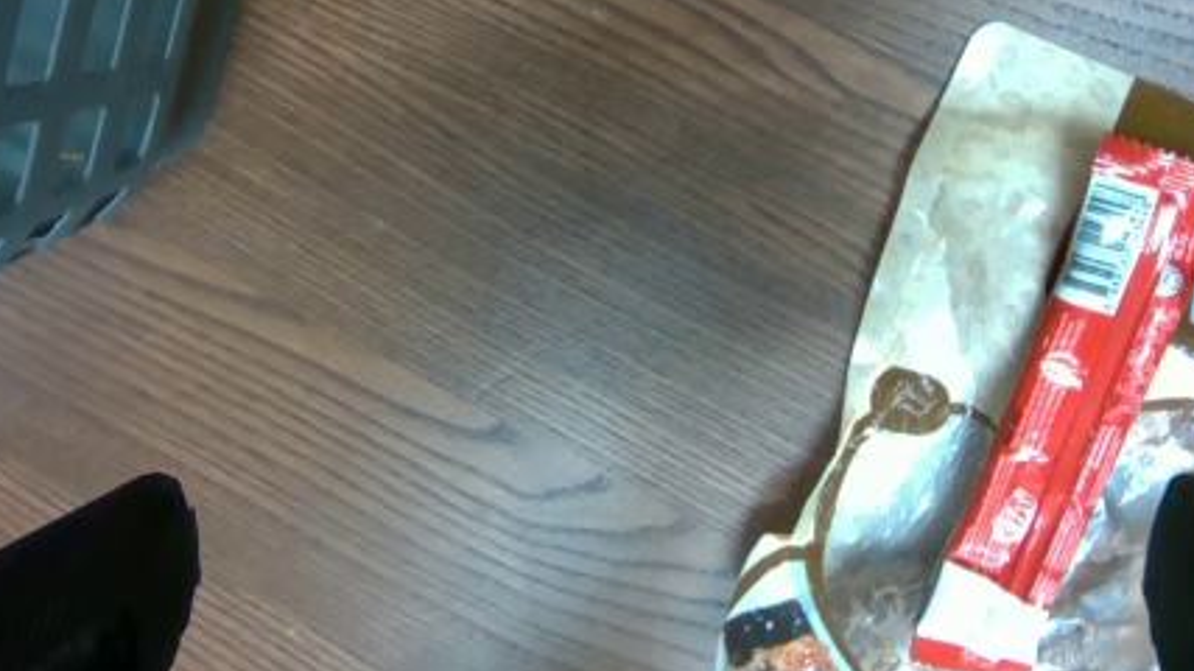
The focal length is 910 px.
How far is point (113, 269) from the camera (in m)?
0.33
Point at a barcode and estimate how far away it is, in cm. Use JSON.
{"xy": [1119, 202], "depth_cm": 21.9}
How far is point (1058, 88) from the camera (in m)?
0.25
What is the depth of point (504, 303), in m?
0.30
